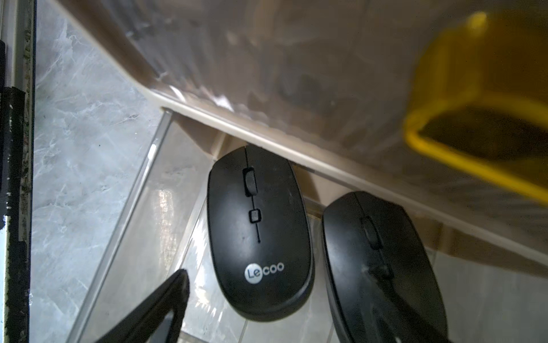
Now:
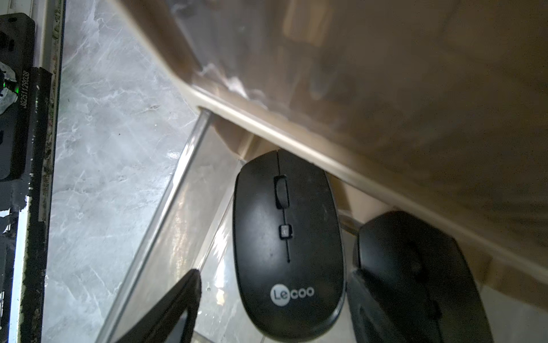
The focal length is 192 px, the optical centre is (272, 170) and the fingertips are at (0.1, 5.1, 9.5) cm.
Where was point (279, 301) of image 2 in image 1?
[253, 279]
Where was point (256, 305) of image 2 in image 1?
[232, 286]
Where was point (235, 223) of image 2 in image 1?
[209, 215]
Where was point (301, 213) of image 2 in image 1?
[268, 198]
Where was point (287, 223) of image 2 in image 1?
[256, 208]
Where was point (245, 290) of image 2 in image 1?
[222, 274]
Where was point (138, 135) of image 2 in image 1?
[118, 144]
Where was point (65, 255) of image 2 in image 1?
[50, 271]
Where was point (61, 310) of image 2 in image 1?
[48, 327]
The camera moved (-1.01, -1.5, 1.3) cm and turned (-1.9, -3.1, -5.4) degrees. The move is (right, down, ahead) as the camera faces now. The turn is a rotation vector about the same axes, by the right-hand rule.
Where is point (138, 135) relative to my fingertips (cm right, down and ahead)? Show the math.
In image 1: (118, 144)
Lens distortion: small
Corrected for the turn = (118, 144) rotated by (1.9, 3.1, 5.4) degrees = (137, 125)
Parallax in y = 125 - 135 = -10 px
Pixels from centre = 125 - 170 = -45 px
Depth = (focal length * move down - pixels from centre * move ahead) / parallax = (192 * (-1.5) - (-45) * 1.3) / (-10) = (-288 - (-58.5)) / (-10) = -229.5 / (-10) = 22.9 cm
Right of the camera ~ -16.0 cm
Down from the camera ~ -4.0 cm
From the fingertips = (right, down, depth) - fingertips = (-16.0, -4.0, 22.9) - (0.1, 5.1, 9.5) = (-16.1, -9.1, 13.4) cm
Between the fingers? no
